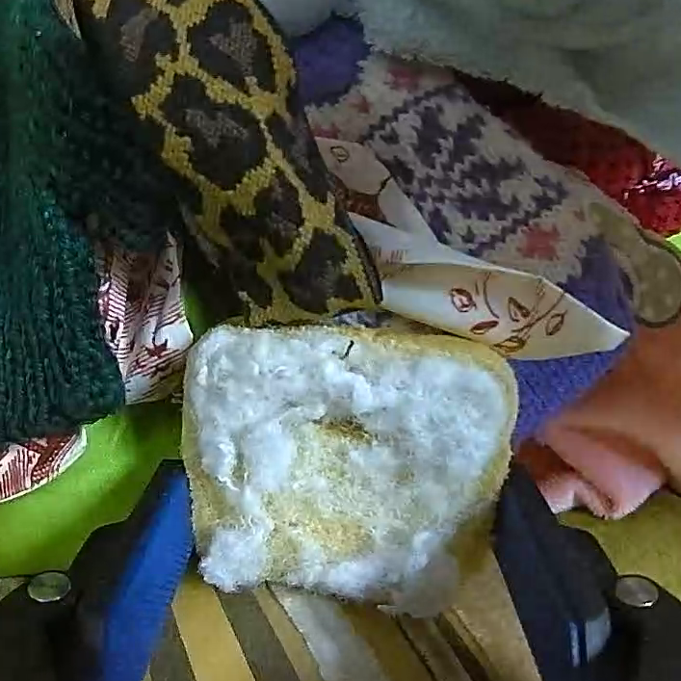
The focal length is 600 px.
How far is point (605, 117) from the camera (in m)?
0.113
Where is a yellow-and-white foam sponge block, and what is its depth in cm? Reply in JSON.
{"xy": [347, 459], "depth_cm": 10.5}
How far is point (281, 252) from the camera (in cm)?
9.4
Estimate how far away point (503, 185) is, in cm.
12.8
